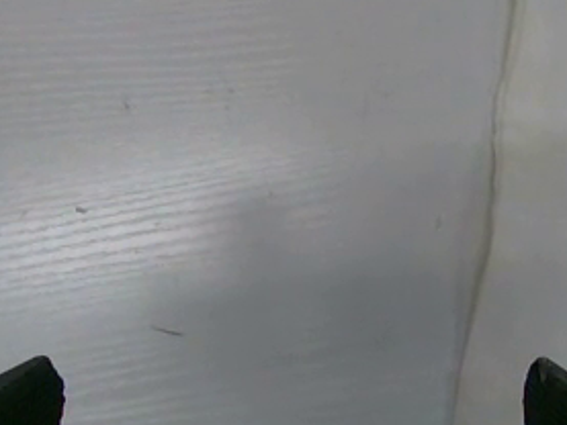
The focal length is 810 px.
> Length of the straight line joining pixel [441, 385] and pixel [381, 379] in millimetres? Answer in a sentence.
I get 24 mm.
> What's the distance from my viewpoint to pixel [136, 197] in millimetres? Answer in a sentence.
The depth is 314 mm.
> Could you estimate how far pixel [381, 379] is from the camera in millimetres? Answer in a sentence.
I'd estimate 316 mm.
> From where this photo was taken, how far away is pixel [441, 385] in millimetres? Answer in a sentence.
Its depth is about 317 mm.
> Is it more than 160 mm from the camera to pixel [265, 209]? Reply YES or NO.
YES
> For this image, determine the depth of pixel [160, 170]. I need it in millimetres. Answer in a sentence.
The depth is 315 mm.
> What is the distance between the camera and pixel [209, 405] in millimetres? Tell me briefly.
313 mm.
